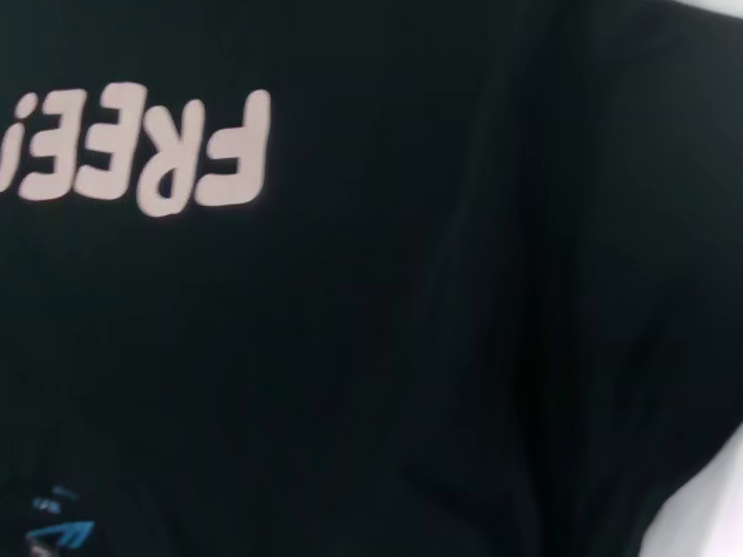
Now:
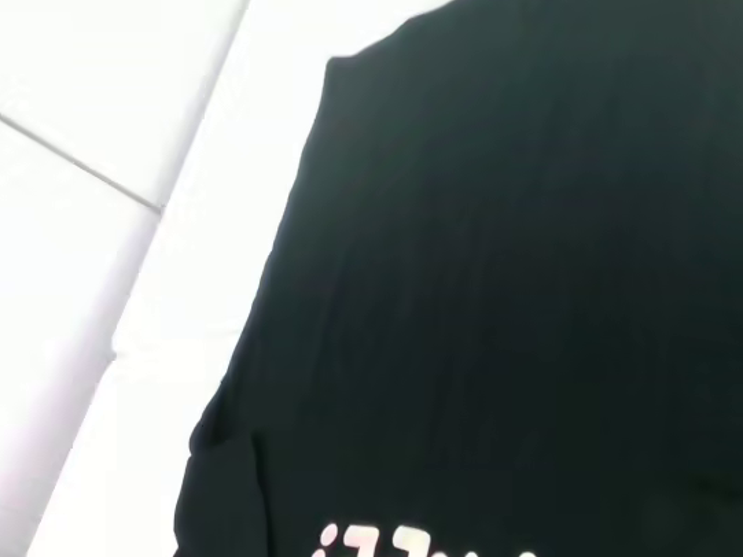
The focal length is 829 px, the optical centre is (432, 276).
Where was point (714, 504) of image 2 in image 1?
[469, 6]
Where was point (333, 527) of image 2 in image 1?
[30, 97]
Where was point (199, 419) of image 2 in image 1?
out of view
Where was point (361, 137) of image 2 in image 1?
out of view
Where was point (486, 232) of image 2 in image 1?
out of view
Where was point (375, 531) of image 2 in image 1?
[80, 93]
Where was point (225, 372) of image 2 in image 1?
out of view
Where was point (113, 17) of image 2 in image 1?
out of view
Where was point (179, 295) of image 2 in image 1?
out of view
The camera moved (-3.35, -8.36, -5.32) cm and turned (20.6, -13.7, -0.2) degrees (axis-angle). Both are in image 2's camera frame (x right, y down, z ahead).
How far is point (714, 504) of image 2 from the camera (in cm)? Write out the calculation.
Same point in image 1: (469, 6)
Lens distortion: small
With the camera's turn undone = (469, 6) rotated by (-20.6, 13.7, 0.2) degrees = (669, 311)
Parallax in y = 311 − 504 = -193 px
Pixels from centre = 311 − 276 = 35 px
Depth = (focal length × move down − pixels from centre × move ahead) / parallax = (829 × (-8.36) − 35 × (-5.32)) / (-193) = (-6930.44 − (-186.2)) / (-193) = -6744.24 / (-193) = 34.9 cm
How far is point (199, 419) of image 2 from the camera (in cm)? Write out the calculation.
Same point in image 1: out of view, so can't triangulate
Estimated depth ≈ 67.2 cm
